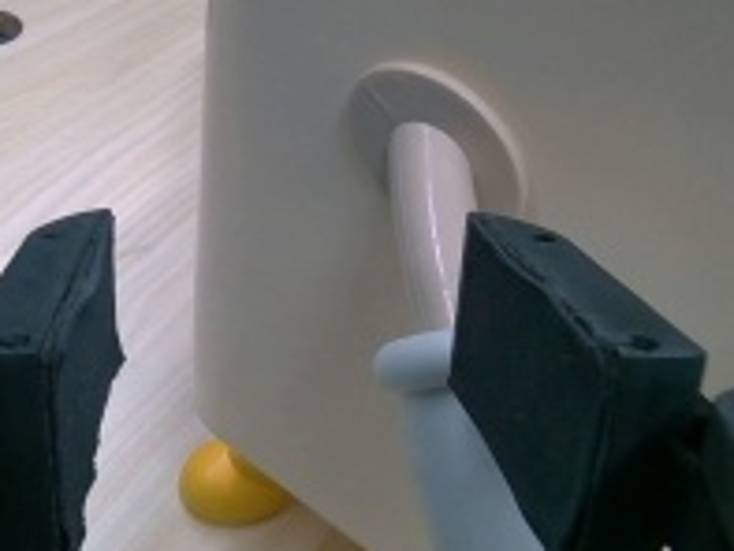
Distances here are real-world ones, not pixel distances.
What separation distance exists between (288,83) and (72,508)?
0.100 m

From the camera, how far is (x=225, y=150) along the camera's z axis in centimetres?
17.9

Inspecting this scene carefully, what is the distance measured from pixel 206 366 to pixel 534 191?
0.142 meters

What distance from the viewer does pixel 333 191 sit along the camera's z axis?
0.545 ft

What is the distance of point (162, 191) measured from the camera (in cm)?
44.6

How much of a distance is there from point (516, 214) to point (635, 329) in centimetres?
5.7

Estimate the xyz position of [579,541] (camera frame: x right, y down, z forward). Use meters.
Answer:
(0.020, 0.025, 0.083)

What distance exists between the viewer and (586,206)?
12.8 centimetres

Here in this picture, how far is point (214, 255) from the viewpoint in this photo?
0.683ft

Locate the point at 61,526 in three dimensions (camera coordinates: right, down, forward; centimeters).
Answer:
(-3.0, 2.5, 7.6)

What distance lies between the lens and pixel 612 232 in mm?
123

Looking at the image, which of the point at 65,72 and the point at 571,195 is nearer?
the point at 571,195

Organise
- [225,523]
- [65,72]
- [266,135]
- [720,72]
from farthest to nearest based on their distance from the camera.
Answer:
[65,72] > [225,523] > [266,135] > [720,72]

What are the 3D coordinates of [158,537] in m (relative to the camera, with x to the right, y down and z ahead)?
(-0.082, 0.104, 0.313)

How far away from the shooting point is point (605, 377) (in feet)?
0.254

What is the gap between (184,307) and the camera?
15.48 inches

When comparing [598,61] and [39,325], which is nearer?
[39,325]

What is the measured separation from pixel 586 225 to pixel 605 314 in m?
0.046

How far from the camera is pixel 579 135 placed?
133mm

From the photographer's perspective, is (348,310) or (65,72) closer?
(348,310)

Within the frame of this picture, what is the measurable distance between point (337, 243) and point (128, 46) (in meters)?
0.423

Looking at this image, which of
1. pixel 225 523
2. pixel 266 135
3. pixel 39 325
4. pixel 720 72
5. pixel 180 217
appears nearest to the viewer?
pixel 39 325
